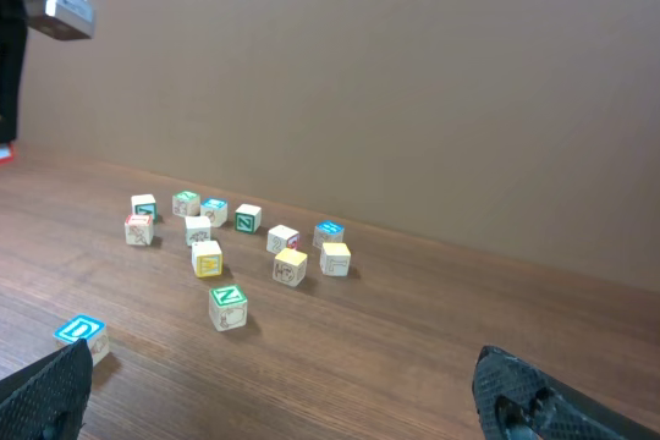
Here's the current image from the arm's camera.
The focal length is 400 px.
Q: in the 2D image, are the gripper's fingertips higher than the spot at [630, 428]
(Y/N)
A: Y.
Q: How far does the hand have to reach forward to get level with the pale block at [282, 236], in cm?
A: 38.3 centimetres from the fingertips.
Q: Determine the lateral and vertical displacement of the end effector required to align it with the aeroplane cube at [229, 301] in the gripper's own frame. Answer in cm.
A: Move 5.3 centimetres left and 15.4 centimetres down.
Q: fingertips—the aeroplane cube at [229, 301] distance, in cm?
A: It measures 28.6 centimetres.
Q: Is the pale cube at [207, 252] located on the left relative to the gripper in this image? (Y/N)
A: Y
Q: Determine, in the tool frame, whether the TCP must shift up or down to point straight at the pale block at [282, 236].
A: It's down.
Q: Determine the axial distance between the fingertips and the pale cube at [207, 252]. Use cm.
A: I'd say 32.3 centimetres.
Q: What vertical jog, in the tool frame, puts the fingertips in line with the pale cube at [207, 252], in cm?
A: Move 15.1 centimetres down.
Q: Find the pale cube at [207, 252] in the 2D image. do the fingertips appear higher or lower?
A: The fingertips are lower in the 2D image.
